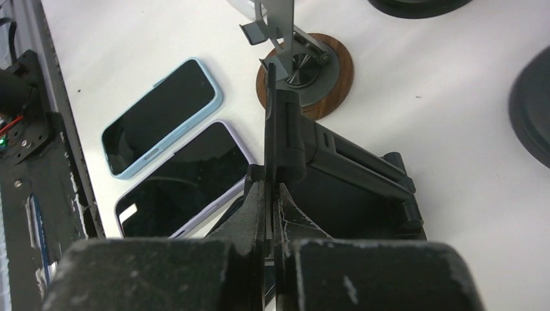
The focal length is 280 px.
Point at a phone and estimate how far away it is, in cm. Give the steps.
Location: (184, 98)
Opposite edges: (107, 159), (211, 76)
Size in the image = √((211 − 107)² + (159 − 76)²) = 133 px
Physical size ≈ 14.9 cm
Depth = focal length × physical size ÷ size in the image = 280 × 14.9 ÷ 133 = 31.4 cm
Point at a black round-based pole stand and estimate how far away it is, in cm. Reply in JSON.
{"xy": [530, 97], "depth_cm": 18.9}
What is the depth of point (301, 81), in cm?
25.3
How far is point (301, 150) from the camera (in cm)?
11.5
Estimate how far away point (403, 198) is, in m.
0.164
